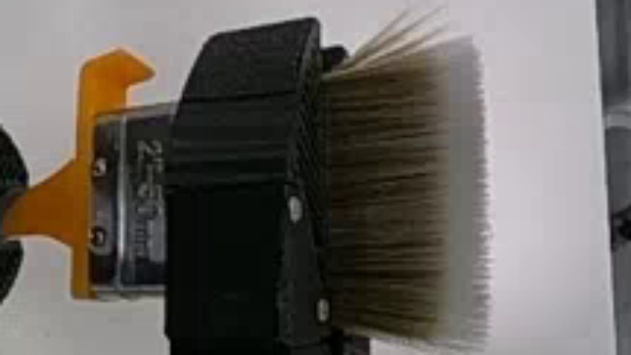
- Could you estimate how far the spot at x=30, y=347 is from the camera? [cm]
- I'd estimate 30.5 centimeters.
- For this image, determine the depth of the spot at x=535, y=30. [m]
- Depth: 0.429 meters.
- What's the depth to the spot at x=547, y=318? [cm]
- I'd estimate 50.3 centimeters.
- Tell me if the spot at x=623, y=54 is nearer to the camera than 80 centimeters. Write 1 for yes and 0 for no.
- 0
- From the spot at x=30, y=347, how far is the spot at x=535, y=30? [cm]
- Roughly 35.6 centimeters.
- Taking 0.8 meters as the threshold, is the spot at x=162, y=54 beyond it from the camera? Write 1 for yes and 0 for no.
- 0
